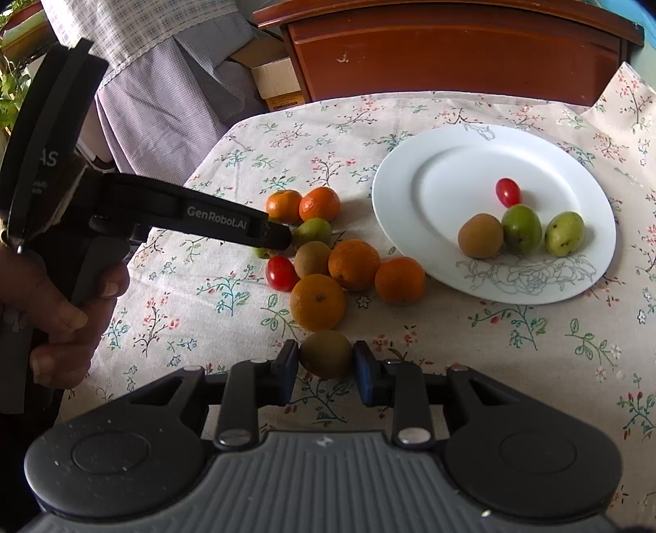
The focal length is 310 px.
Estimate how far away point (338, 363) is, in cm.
13.3
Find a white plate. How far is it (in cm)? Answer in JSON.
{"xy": [410, 163], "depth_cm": 24.6}
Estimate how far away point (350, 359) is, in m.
0.14
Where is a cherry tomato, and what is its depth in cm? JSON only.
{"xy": [281, 273], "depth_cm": 20.6}
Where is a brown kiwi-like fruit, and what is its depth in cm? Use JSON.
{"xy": [326, 354], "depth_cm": 13.3}
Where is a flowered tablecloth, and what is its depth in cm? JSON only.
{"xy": [512, 349], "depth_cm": 14.6}
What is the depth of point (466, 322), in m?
0.16
